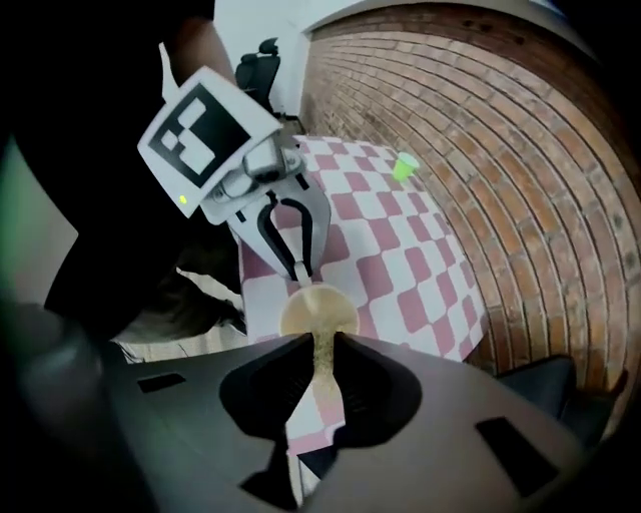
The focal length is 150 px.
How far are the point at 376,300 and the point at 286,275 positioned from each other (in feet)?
0.61

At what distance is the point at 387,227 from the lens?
1.161ft

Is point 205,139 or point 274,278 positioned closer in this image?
point 205,139

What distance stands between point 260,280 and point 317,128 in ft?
5.42

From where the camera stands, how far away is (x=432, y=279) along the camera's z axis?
1.060ft

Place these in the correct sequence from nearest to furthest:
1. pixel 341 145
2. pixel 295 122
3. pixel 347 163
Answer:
pixel 347 163, pixel 341 145, pixel 295 122

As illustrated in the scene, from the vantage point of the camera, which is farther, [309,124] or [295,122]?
[295,122]

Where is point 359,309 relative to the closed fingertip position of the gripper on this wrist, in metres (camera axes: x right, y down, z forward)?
(0.071, 0.039, 0.156)

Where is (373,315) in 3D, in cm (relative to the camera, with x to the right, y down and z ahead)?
(9.1, 10.5, 26.3)

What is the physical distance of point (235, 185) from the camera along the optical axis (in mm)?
104

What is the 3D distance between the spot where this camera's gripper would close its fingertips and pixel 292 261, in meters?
0.10

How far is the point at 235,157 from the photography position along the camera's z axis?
0.08 metres

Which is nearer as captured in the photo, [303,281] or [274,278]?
[303,281]

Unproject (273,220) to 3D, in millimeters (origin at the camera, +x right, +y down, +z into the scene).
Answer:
(-104, -78, 300)

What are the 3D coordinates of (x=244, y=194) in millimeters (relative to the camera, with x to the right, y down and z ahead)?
(-69, -56, 118)

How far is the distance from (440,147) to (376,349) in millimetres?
643

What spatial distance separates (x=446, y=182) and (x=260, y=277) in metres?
0.61

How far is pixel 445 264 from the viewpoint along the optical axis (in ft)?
1.16

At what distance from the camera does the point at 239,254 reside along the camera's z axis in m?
0.26

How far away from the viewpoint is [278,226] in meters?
0.30

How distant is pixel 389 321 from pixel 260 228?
268mm

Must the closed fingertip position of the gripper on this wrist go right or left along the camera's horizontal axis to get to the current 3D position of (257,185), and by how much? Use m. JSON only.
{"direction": "left", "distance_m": 0.050}

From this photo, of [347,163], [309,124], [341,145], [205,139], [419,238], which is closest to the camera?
[205,139]

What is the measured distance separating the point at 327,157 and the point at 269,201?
40.4cm

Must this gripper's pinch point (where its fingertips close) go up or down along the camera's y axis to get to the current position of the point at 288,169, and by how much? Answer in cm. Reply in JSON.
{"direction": "up", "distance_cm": 12.3}

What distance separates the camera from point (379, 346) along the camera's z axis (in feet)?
0.26

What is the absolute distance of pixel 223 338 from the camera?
30.79 inches
